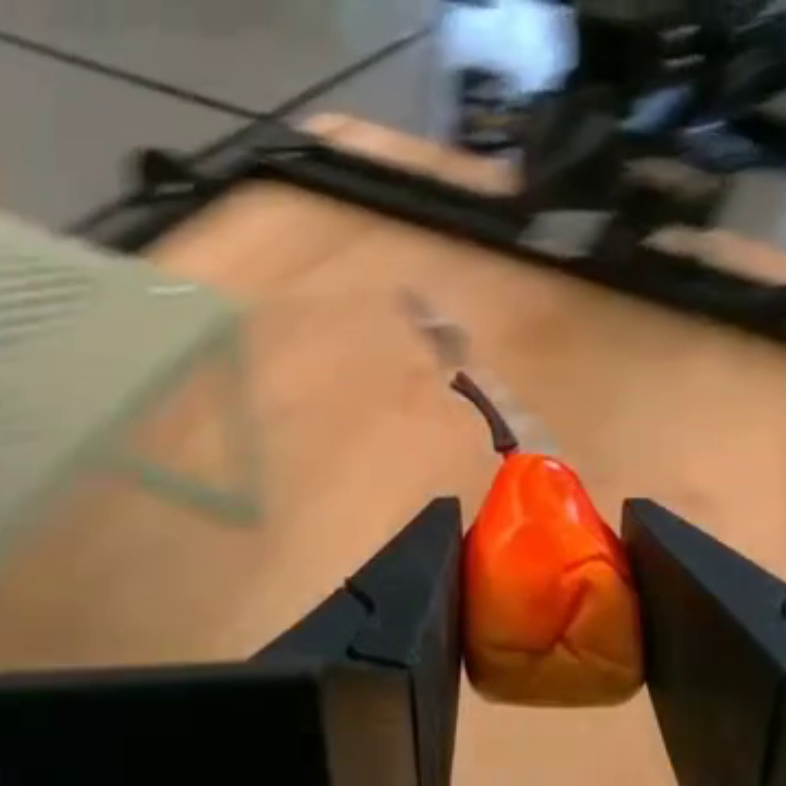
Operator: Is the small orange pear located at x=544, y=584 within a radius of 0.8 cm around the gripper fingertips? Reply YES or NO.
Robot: NO.
